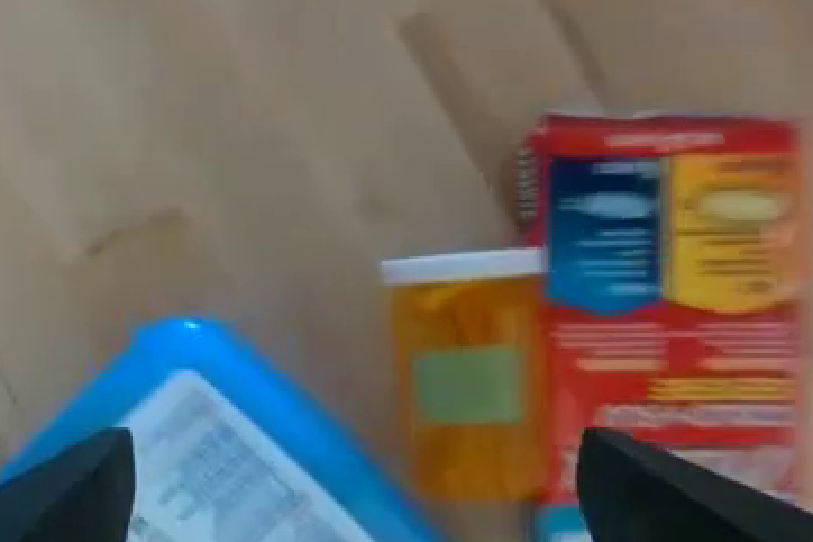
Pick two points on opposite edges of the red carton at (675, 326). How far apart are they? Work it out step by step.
Actual span ≈ 7.4 cm
Endpoints: (551, 332), (800, 321)
Span in pixels = sqrt((800 - 551)^2 + (332 - 321)^2) = 249 px
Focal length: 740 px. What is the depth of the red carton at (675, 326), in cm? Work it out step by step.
Depth = focal length * actual span / span in pixels = 740 * 7.4 / 249 = 22.0 cm
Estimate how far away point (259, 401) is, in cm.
20.4
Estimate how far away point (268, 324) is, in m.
0.238
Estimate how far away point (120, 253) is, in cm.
24.0
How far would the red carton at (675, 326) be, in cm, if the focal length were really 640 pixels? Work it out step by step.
Depth = focal length * actual span / span in pixels = 640 * 7.4 / 249 = 19.0 cm
